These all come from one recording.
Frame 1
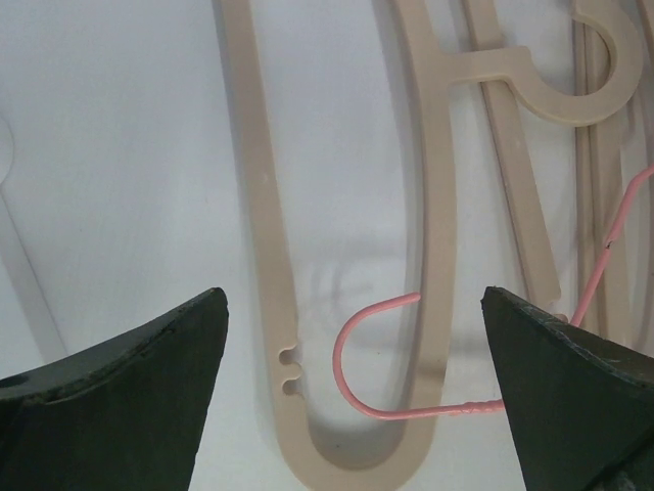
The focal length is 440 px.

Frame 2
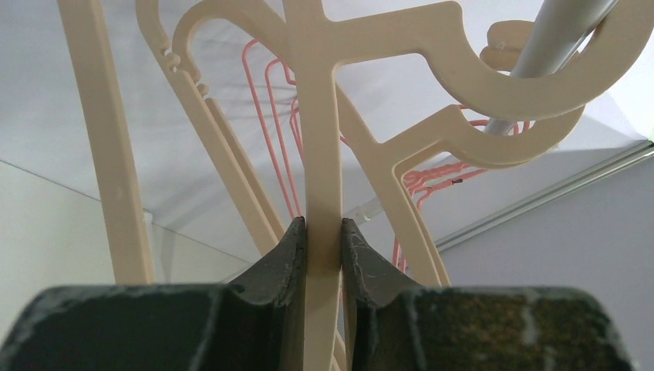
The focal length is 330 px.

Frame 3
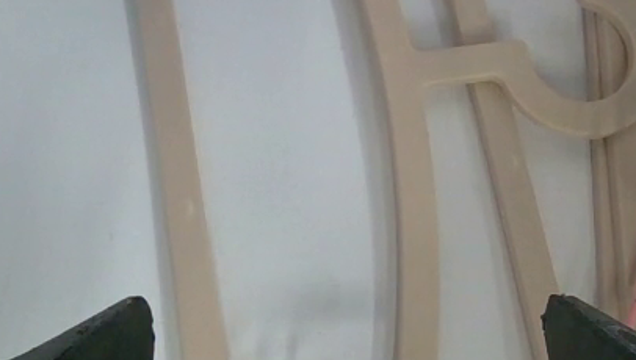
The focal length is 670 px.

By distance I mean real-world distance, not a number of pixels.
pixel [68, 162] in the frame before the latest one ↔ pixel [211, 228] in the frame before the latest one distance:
26.3 cm
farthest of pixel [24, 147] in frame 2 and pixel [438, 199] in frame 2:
Pixel [438, 199] in frame 2
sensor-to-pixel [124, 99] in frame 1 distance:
24.7 cm
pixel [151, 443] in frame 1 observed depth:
9.9 cm
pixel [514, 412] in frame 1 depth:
11.8 cm
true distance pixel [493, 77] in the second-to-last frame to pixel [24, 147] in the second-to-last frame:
55.4 cm
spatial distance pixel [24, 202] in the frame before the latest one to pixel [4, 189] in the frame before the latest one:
2.5 cm
